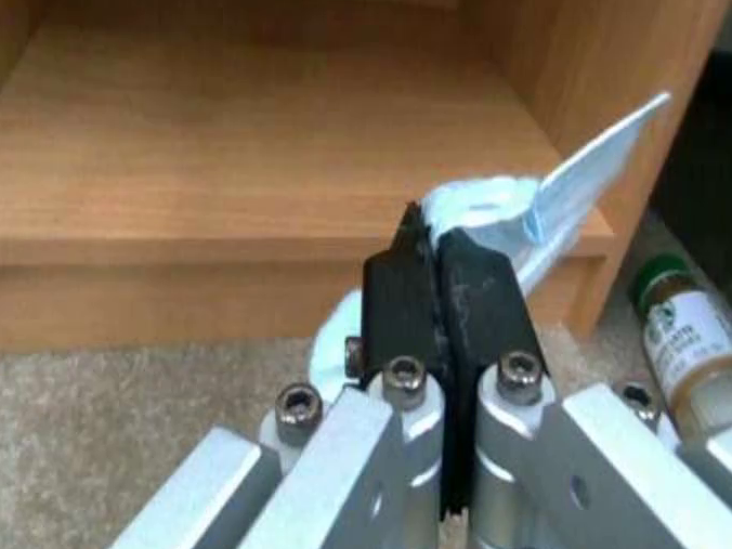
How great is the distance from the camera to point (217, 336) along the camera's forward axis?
28.8 centimetres

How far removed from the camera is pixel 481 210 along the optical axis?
13.1cm

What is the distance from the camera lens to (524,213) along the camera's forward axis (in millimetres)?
129

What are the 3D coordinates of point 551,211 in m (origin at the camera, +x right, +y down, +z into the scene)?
(0.047, -0.012, 0.133)

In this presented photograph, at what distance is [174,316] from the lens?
0.944 ft

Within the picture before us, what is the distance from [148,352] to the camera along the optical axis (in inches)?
11.17

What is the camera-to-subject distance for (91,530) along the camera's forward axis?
0.225m

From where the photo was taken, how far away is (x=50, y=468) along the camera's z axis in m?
0.242

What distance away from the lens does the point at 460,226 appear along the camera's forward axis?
0.130m
